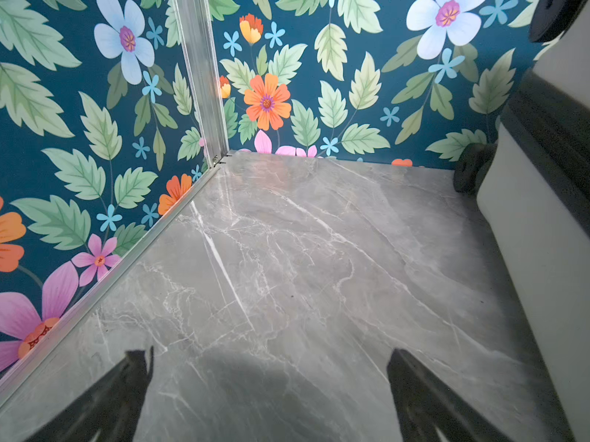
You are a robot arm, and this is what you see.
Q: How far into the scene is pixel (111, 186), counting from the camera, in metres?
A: 0.291 m
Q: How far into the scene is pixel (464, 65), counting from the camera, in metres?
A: 0.368 m
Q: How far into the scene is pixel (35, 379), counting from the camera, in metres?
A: 0.172 m
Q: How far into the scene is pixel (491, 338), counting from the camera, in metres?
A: 0.208 m
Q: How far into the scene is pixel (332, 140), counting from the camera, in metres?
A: 0.457 m
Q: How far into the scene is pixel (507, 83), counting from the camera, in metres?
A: 0.367 m
